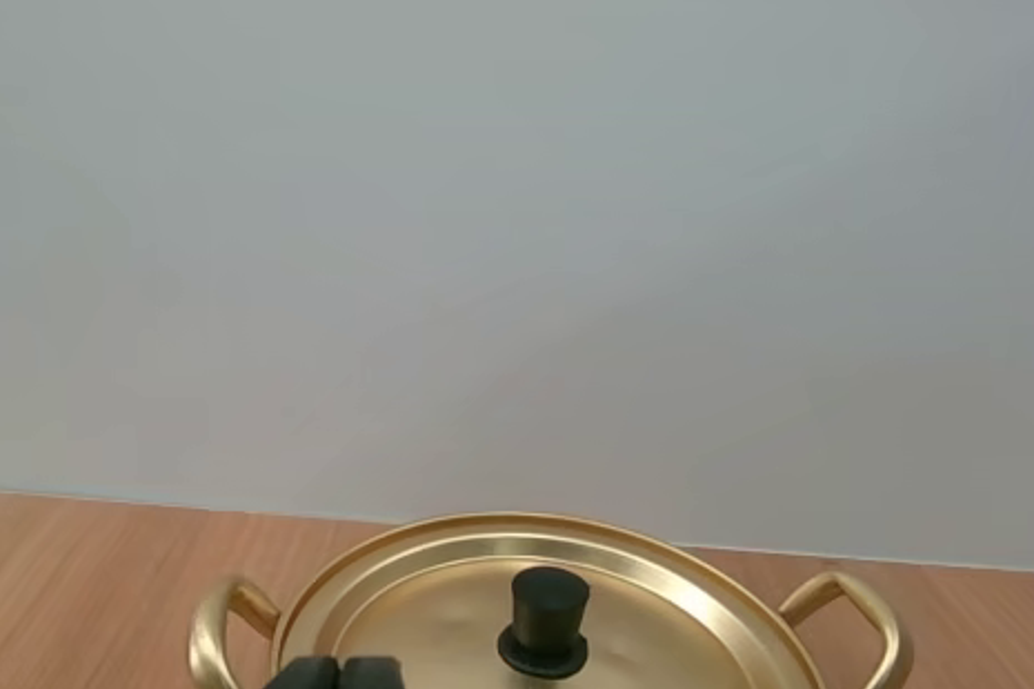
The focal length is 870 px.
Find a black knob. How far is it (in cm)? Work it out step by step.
Pixel: (543, 643)
Opposite edges: (541, 676), (545, 567)
Size in pixels = √((545 − 541)² + (676 − 567)²) = 109 px
Actual size ≈ 3.1 cm
Depth = focal length × actual size ÷ size in pixels = 870 × 3.1 ÷ 109 = 24.7 cm
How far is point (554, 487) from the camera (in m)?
0.442
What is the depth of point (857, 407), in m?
0.414
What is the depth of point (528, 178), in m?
0.369
